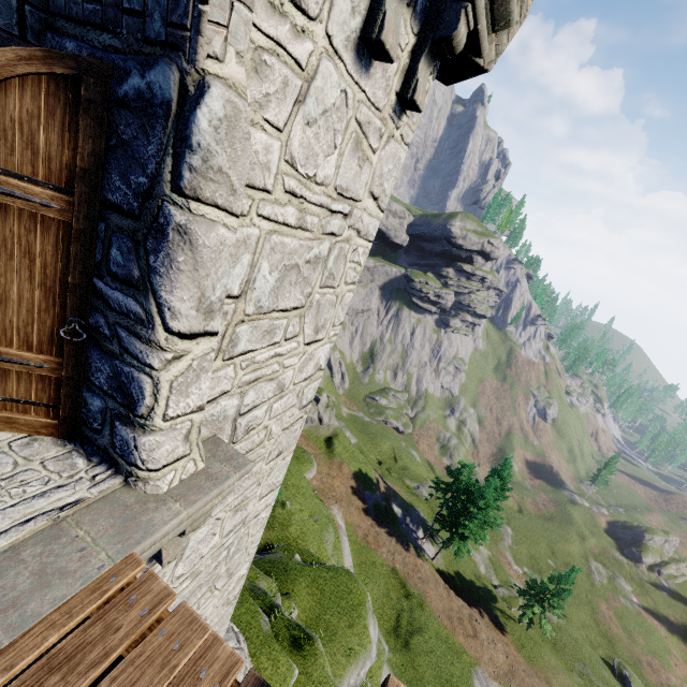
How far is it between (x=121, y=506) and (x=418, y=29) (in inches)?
190

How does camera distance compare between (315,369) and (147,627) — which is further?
(315,369)

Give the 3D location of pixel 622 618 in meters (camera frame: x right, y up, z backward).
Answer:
(41.51, -41.03, -51.19)

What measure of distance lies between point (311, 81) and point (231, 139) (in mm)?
1023

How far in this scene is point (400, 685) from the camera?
1.71m

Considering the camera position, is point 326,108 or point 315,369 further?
point 315,369

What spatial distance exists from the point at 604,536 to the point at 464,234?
67051mm

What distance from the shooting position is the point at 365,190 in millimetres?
3857

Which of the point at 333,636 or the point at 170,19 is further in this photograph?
the point at 333,636

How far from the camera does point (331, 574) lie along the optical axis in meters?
19.1

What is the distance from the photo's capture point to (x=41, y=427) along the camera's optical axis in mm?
2674

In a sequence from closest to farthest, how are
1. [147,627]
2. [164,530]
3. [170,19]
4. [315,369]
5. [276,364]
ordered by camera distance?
[170,19]
[147,627]
[164,530]
[276,364]
[315,369]

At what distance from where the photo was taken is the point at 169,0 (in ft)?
5.35

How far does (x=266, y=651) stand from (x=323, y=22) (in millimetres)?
16468

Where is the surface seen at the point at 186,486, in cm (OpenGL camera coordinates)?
(-128, -116, -279)

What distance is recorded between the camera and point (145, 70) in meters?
1.79

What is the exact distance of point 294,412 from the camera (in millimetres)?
5188

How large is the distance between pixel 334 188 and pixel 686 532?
11907cm

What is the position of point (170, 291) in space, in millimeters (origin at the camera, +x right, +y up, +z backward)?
(-1037, 311, -2055)

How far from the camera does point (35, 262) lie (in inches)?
87.6

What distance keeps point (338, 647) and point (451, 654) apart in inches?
830

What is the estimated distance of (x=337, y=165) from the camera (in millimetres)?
3164

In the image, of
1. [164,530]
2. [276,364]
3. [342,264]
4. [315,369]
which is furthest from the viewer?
[315,369]
